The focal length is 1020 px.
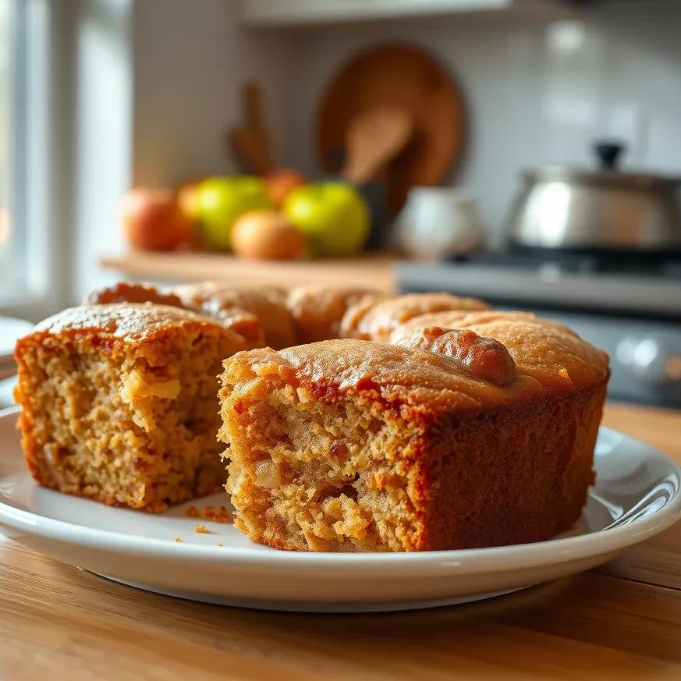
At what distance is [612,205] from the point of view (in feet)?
7.35

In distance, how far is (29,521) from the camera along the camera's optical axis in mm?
642

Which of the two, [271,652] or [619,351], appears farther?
[619,351]

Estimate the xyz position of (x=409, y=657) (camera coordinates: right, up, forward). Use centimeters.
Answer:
(4, -18, 58)

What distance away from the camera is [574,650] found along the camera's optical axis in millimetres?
596

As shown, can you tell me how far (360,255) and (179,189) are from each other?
1.85 ft

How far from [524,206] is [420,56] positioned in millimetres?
844

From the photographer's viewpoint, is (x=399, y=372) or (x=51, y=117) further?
(x=51, y=117)

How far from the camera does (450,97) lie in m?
2.99

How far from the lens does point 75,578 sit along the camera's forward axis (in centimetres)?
68

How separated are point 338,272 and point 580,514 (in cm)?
157

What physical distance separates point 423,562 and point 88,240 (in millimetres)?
2475

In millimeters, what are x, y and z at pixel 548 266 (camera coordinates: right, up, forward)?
(448, 160, 2200)

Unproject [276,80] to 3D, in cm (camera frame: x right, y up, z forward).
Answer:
(-21, 83, 325)

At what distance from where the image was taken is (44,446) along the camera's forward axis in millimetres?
930

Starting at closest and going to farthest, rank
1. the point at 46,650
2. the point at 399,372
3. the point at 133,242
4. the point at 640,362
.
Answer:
the point at 46,650 → the point at 399,372 → the point at 640,362 → the point at 133,242

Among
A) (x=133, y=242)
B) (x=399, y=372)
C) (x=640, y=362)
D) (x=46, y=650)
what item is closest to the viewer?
(x=46, y=650)

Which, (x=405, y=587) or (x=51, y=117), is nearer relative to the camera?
(x=405, y=587)

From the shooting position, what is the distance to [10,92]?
9.14 ft

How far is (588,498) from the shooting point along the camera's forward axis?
0.92m

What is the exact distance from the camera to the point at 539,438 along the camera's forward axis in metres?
0.79

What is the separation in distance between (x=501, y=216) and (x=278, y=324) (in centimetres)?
205

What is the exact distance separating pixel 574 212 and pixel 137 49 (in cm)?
128
